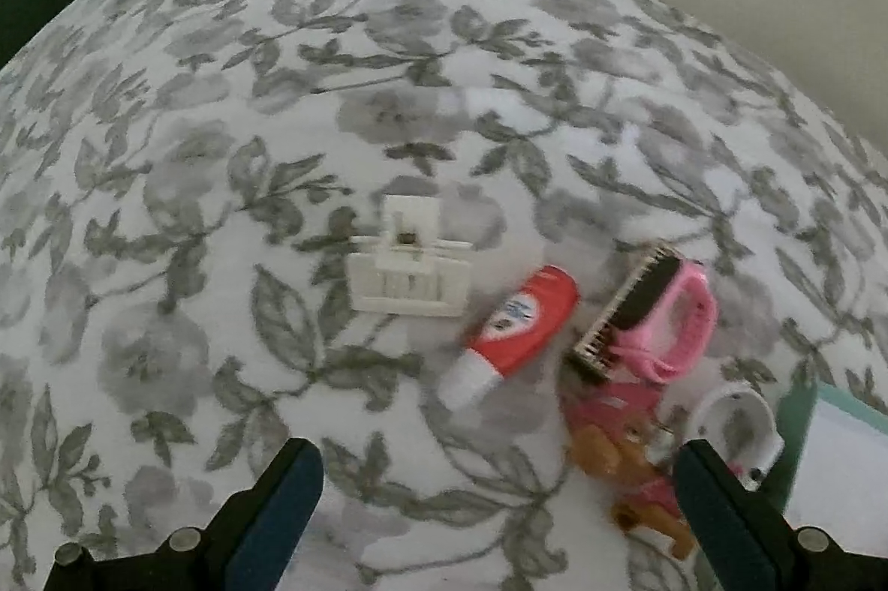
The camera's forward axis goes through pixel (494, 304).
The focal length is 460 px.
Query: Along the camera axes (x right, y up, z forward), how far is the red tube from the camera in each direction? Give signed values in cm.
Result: (1.0, -0.4, 19.0)
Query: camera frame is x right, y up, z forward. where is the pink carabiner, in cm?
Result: (5.6, -1.1, 18.3)
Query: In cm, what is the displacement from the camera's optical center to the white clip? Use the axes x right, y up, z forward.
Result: (-3.5, 1.8, 18.0)
